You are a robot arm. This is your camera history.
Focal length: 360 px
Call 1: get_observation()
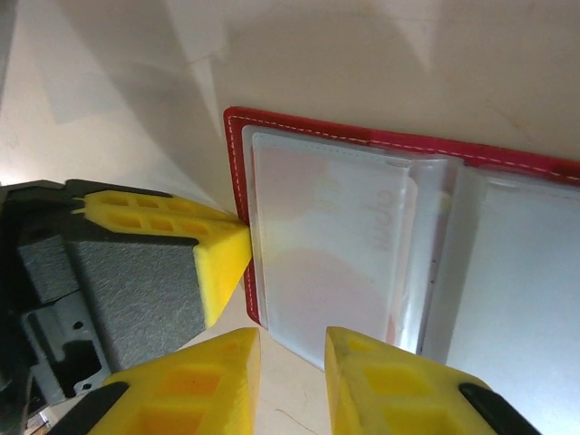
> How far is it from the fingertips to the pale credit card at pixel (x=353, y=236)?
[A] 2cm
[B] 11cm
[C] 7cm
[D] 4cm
D
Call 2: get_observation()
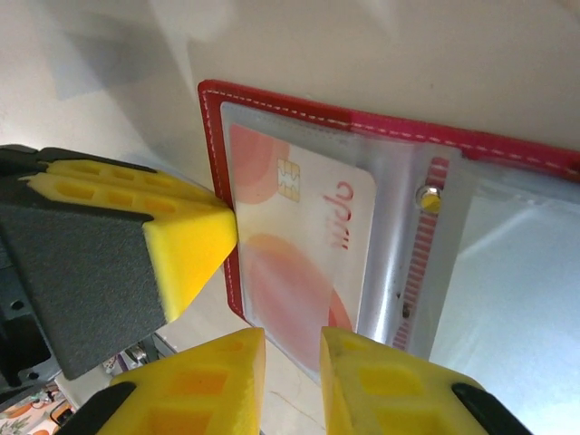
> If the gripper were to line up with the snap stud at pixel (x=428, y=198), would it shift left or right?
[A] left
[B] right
B
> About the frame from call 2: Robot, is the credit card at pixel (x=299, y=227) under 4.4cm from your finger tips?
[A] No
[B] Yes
B
